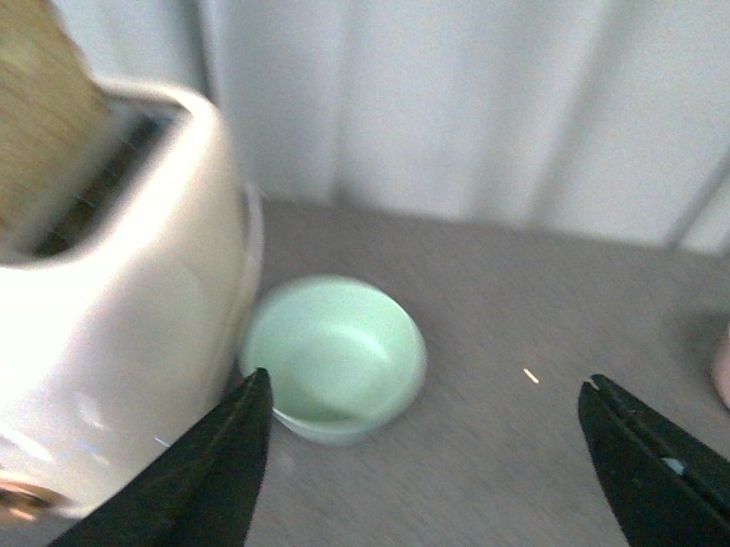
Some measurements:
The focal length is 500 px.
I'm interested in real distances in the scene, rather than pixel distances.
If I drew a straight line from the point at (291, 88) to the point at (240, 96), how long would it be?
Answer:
Around 4.5 centimetres
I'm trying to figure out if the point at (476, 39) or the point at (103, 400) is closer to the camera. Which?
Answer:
The point at (103, 400)
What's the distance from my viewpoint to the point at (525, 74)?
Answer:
Around 41.1 centimetres
